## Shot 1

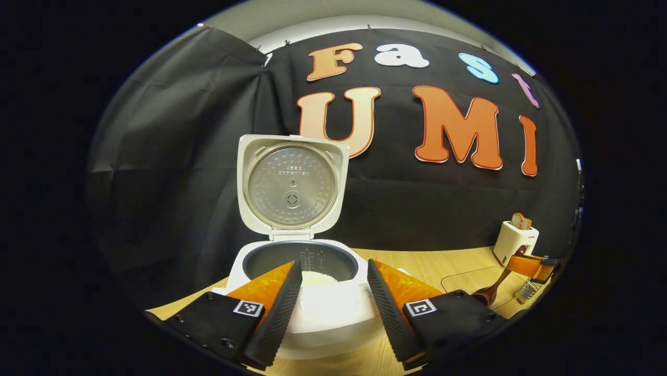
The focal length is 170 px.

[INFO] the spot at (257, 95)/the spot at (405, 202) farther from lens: The spot at (257, 95).
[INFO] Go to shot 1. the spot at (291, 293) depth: 10 centimeters.
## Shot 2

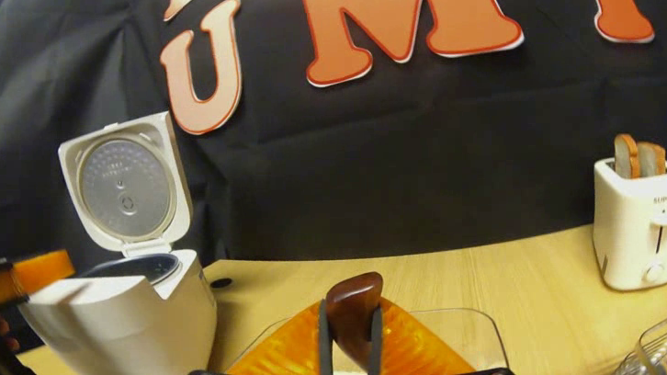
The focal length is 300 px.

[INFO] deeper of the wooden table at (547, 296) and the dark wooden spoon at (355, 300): The wooden table.
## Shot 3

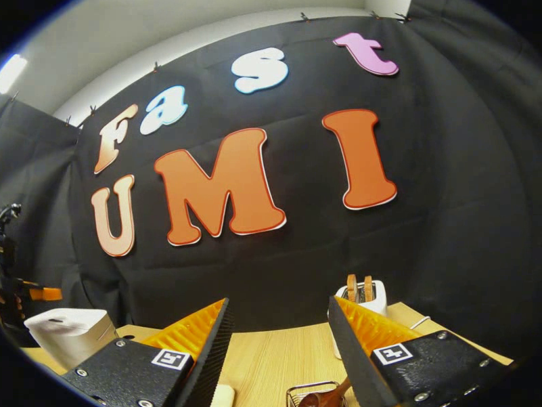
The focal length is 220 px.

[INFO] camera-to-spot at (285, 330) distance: 59 centimeters.
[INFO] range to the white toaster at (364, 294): 43 centimeters.
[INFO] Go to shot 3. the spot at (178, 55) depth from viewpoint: 80 centimeters.
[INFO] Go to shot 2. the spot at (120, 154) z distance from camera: 42 centimeters.
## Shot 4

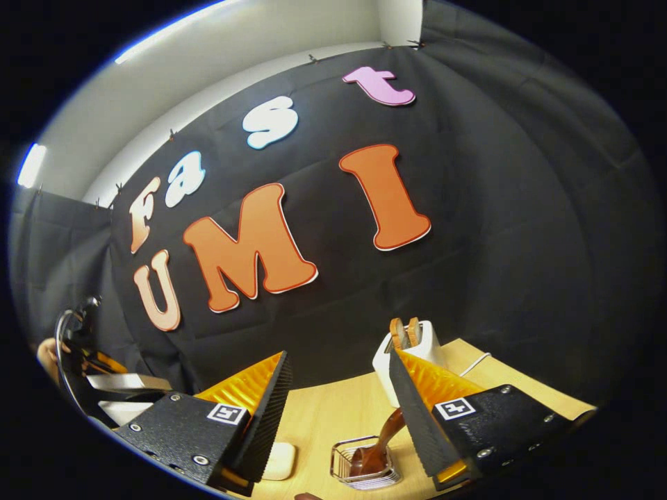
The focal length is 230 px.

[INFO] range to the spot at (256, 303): 60 centimeters.
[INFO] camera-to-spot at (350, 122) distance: 58 centimeters.
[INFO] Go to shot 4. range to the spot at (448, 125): 54 centimeters.
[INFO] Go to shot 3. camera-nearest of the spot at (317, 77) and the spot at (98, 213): The spot at (317, 77).
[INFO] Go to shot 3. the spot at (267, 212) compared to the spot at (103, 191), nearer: The spot at (267, 212).
